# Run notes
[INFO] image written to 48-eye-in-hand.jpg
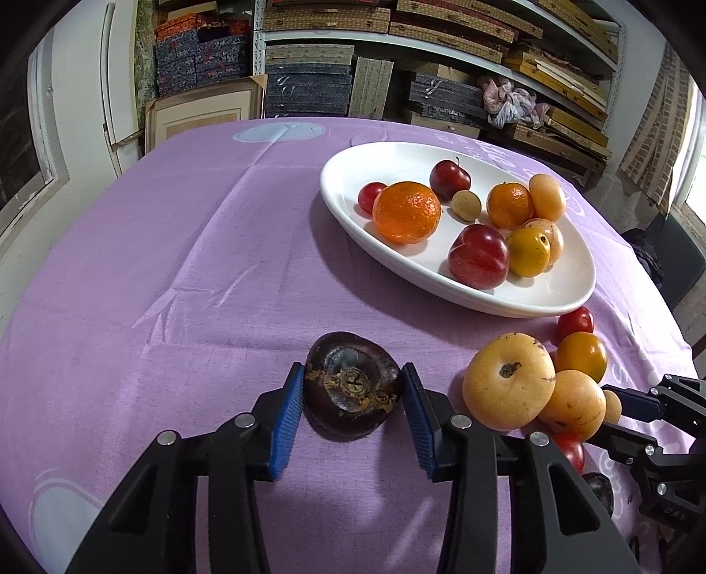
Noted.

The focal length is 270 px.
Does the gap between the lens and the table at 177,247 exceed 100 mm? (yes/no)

yes

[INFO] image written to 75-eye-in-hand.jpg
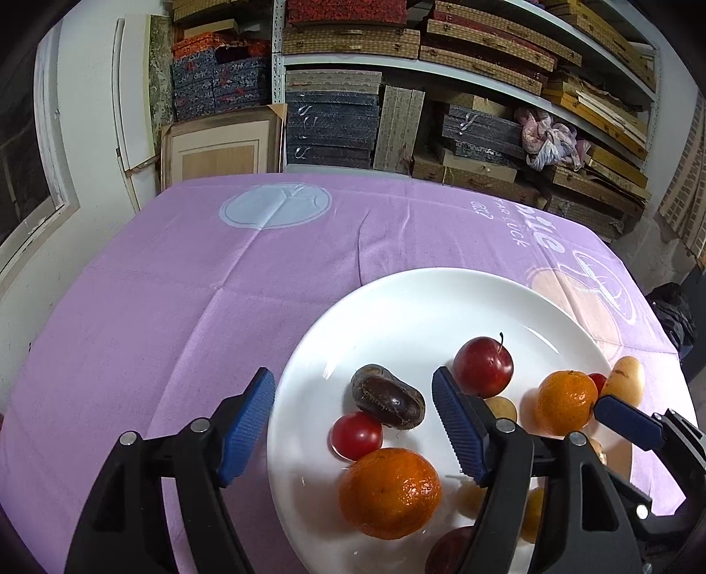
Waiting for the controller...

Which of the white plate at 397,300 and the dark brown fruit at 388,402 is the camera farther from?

the white plate

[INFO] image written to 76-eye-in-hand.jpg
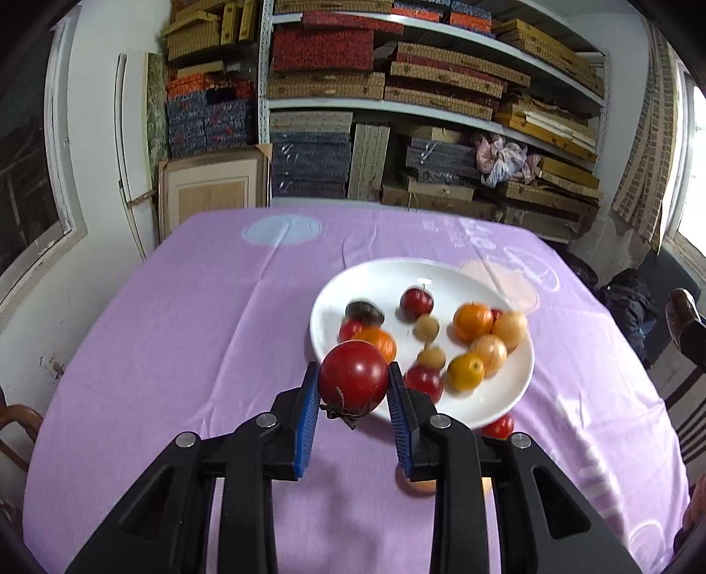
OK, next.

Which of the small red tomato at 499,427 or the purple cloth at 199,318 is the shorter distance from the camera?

the small red tomato

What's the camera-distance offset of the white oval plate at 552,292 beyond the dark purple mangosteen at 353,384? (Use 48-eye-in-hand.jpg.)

63 mm

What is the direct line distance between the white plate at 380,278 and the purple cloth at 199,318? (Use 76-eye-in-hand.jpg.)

251 mm

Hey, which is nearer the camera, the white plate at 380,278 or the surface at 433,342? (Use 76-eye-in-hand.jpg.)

the surface at 433,342

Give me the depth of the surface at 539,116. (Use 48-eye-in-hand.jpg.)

858 mm

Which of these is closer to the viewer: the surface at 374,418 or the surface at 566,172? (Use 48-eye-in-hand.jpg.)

the surface at 374,418

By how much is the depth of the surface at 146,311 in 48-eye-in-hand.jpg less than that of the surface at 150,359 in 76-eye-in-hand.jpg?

114 mm

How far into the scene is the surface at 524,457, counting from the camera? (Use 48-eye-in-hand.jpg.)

60 mm

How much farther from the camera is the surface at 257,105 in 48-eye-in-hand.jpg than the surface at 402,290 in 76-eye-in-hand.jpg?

523 mm

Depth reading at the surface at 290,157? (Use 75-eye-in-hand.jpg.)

1092 mm

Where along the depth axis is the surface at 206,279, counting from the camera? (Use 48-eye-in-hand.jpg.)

165 mm

